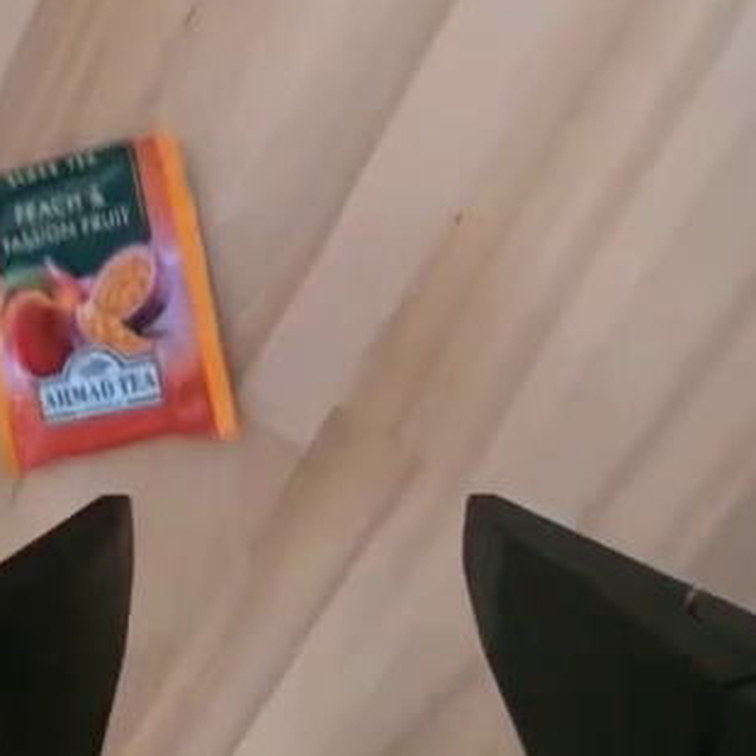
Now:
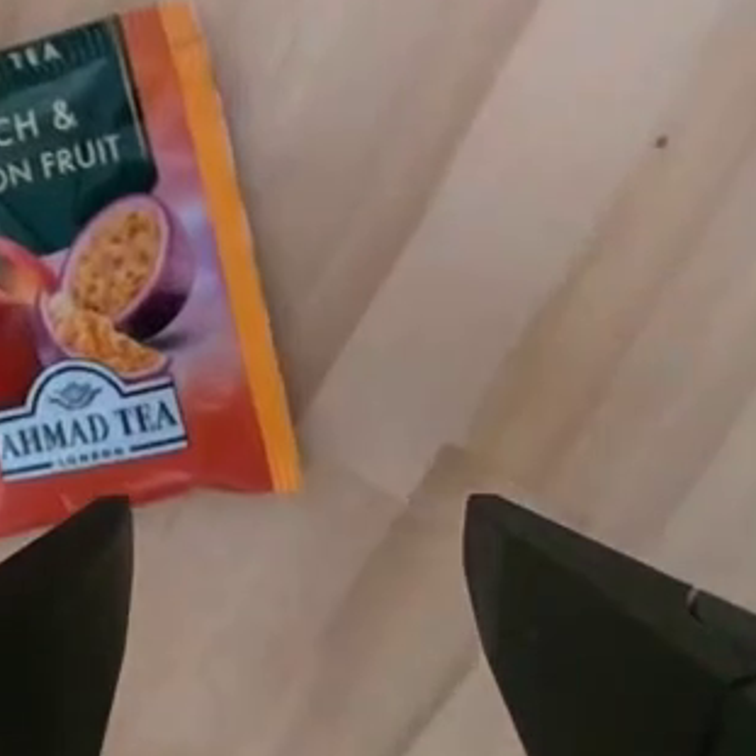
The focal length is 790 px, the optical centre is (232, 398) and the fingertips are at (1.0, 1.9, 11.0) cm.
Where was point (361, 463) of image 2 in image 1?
[277, 422]
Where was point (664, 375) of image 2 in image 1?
[472, 358]
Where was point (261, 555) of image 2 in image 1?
[209, 485]
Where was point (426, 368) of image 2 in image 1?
[319, 357]
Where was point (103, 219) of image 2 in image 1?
[117, 259]
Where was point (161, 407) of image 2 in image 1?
[147, 375]
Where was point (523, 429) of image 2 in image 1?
[385, 394]
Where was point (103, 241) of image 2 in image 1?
[116, 272]
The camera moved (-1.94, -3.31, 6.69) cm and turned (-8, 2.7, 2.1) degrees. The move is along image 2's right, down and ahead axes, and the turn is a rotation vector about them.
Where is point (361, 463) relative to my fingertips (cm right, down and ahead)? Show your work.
In image 1: (277, 422)
Lens distortion: small
Without the rotation = (277, 422) rotated by (8, -2.7, -2.1) degrees = (239, 310)
Disparity in y = 310 - 463 = -153 px
Pixels from centre = 310 - 398 = -88 px
Depth = (focal length * move down - pixels from centre * move ahead) / disparity = (790 * (-3.31) - (-88) * 6.69) / (-153) = (-2614.9 - (-588.72)) / (-153) = -2026.18 / (-153) = 13.2 cm
Right of the camera = (x - centre x) * depth / focal length = (361 - 232) * 13.2 / 790 = 2.2 cm
Down from the camera = (y - centre y) * depth / focal length = (463 - 398) * 13.2 / 790 = 1.1 cm
Offset = (right, down, depth) - fingertips = (2.2, 1.1, 13.2) - (1.0, 1.9, 11.0) = (1.2, -0.8, 2.2) cm
Between the fingers? no
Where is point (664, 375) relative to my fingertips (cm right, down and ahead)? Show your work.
In image 1: (472, 358)
Lens distortion: small
Without the rotation = (472, 358) rotated by (8, -2.7, -2.1) degrees = (432, 239)
Disparity in x = 432 - 664 = -232 px
Pixels from centre = 432 - 232 = 200 px
Depth = (focal length * move right - pixels from centre * move ahead) / disparity = (790 * (-1.94) - 200 * 6.69) / (-232) = (-1532.6 - 1338) / (-232) = -2870.6 / (-232) = 12.4 cm
Right of the camera = (x - centre x) * depth / focal length = (664 - 232) * 12.4 / 790 = 6.8 cm
Down from the camera = (y - centre y) * depth / focal length = (375 - 398) * 12.4 / 790 = -0.4 cm
Offset = (right, down, depth) - fingertips = (6.8, -0.4, 12.4) - (1.0, 1.9, 11.0) = (5.8, -2.3, 1.4) cm
Between the fingers? no
